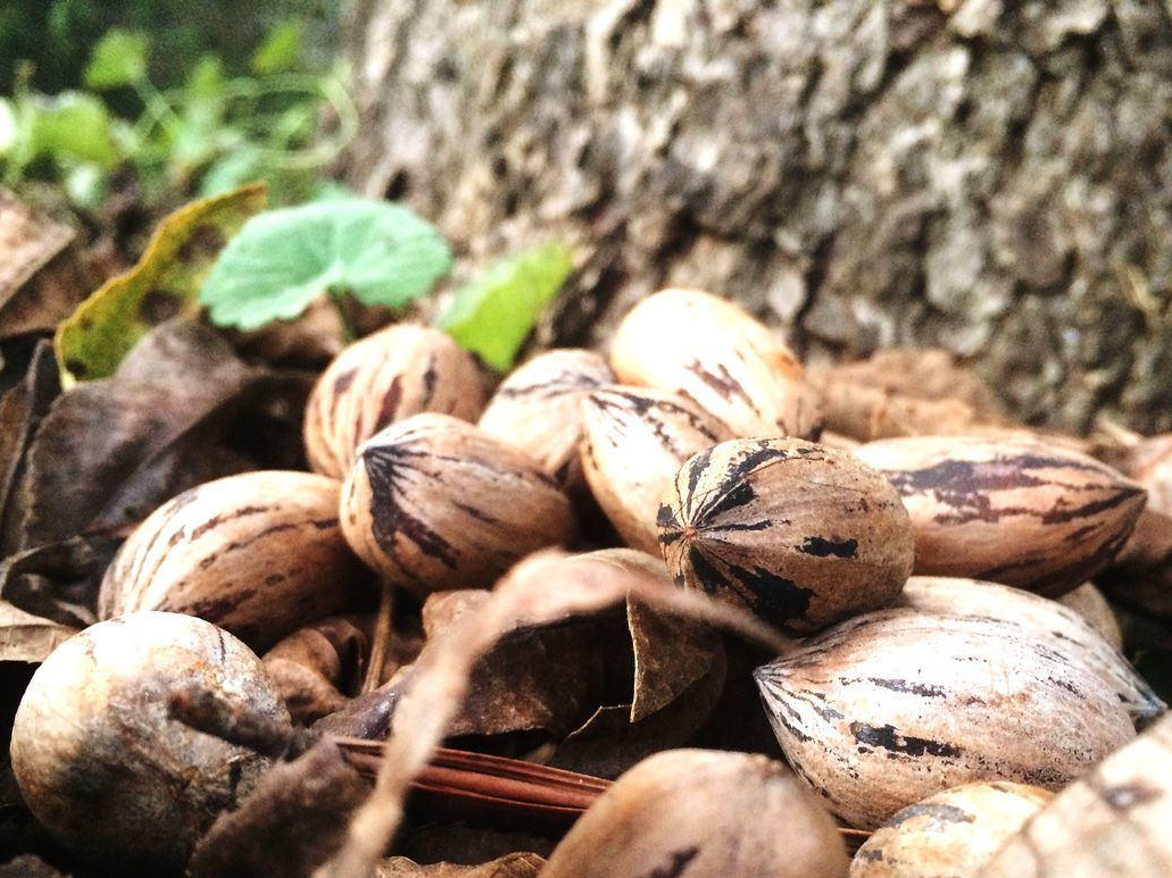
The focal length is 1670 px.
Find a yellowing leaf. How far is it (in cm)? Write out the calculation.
Location: (154, 284)
Opposite edges: (64, 371), (263, 185)
Apparent span = sqrt((263 - 64)^2 + (371 - 185)^2) = 272 px
Real span ≈ 3.7 cm
Depth = focal length * real span / apparent span = 1670 * 3.7 / 272 = 22.7 cm
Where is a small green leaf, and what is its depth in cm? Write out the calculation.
Location: (325, 260)
Opposite edges: (206, 284), (441, 237)
Apparent span = sqrt((441 - 206)^2 + (284 - 237)^2) = 240 px
Real span ≈ 3.4 cm
Depth = focal length * real span / apparent span = 1670 * 3.4 / 240 = 23.7 cm
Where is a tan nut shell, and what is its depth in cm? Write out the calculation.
Location: (950, 696)
Opposite edges: (770, 717), (1139, 679)
Apparent span = sqrt((1139 - 770)^2 + (717 - 679)^2) = 371 px
Real span ≈ 3.8 cm
Depth = focal length * real span / apparent span = 1670 * 3.8 / 371 = 17.1 cm
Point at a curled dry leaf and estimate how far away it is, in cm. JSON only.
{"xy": [406, 763], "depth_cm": 13.1}
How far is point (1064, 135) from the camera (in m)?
0.234
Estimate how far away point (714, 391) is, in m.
0.203
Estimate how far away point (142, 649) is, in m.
0.161
